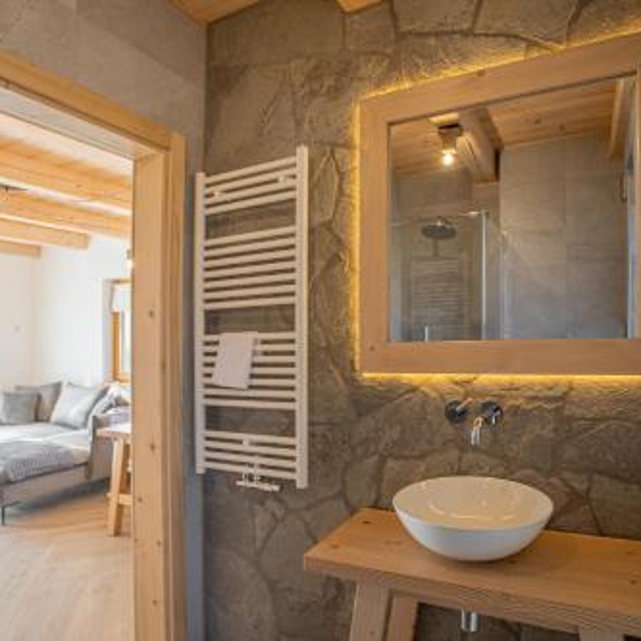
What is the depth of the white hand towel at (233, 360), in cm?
201.0
